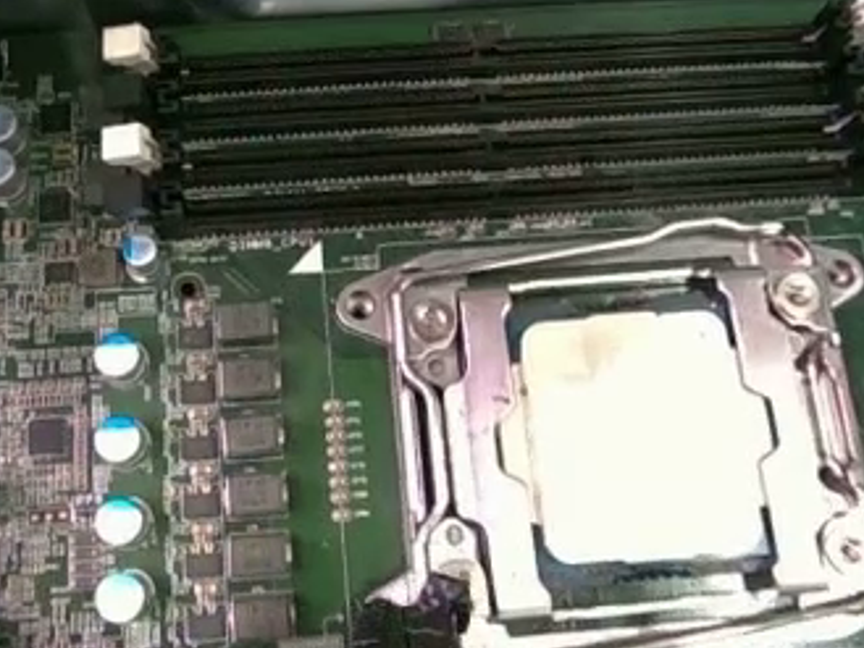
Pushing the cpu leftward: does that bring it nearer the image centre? yes
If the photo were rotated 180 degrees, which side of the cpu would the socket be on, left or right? right
